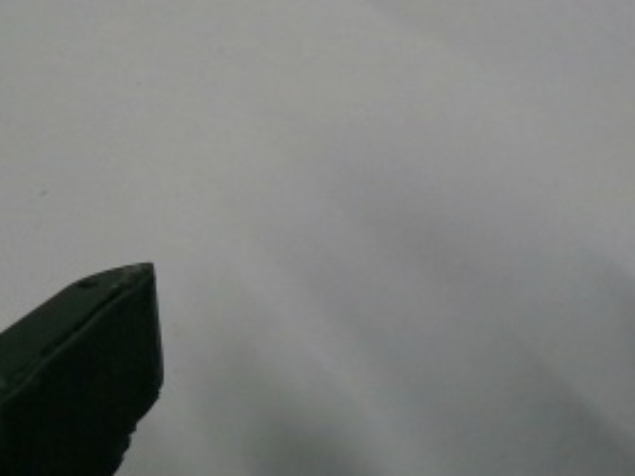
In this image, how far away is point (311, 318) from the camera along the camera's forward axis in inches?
5.03

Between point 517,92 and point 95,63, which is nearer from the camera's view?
point 517,92

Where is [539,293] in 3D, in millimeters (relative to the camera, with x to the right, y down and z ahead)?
(52, 13, 123)

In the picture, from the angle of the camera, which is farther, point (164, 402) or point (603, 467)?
point (164, 402)

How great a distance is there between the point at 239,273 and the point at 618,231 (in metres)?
0.096

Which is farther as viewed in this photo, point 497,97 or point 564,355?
point 497,97

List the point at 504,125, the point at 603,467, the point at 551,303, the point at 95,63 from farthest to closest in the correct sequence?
the point at 95,63
the point at 504,125
the point at 551,303
the point at 603,467

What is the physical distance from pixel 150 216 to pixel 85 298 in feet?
0.256

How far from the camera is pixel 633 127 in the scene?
0.146 meters

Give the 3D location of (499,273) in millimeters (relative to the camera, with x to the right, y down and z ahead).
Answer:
(44, 9, 127)

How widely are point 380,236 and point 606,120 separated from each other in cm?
7.6

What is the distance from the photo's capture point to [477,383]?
0.113 metres

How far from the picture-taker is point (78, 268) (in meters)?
0.145

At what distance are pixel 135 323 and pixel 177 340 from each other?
5.1 centimetres

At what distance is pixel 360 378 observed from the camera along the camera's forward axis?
0.388ft

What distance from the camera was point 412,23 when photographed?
18.3 centimetres

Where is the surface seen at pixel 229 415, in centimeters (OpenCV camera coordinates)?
(-1.9, 3.8, 11.8)

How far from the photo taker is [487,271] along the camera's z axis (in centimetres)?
12.8

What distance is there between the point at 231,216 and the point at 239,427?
5.6 cm

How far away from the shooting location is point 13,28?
0.687ft

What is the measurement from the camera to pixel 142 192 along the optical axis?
6.17 inches

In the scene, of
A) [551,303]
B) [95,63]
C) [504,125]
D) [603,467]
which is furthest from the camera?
[95,63]
